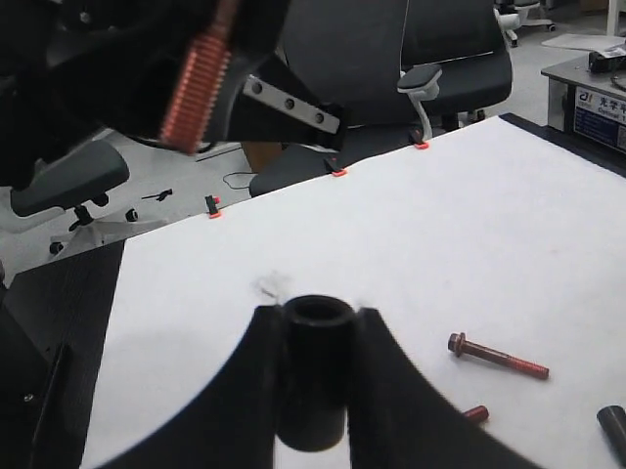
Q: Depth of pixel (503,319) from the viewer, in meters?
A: approximately 0.417 meters
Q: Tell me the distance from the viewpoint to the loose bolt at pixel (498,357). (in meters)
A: approximately 0.374 meters
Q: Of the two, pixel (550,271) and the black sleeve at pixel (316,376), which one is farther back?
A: pixel (550,271)
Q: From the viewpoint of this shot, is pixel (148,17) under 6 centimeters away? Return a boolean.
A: false
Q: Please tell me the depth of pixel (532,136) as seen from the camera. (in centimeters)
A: approximately 68.7 centimeters
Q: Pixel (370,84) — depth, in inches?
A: approximately 60.9 inches
